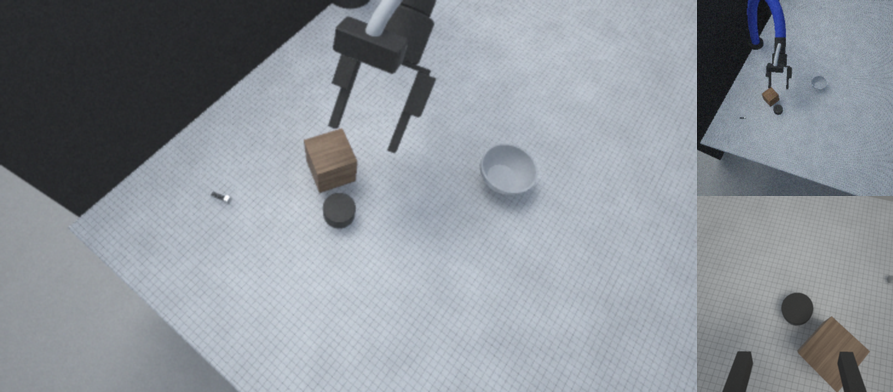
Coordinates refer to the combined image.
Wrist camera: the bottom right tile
the cylinder approach depth from the fingertips	4 in
the block left-right relation to gripper	right
